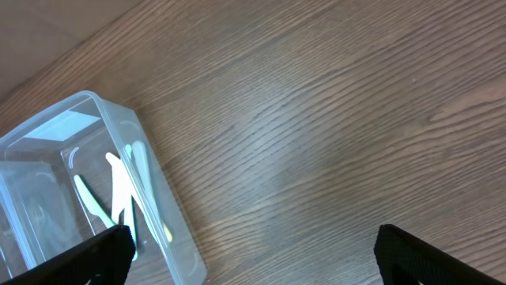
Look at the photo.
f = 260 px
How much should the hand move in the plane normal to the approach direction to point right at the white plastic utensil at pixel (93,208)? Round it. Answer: 26 cm to the left, 21 cm down
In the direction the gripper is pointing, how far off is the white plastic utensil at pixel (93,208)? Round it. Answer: 27 cm
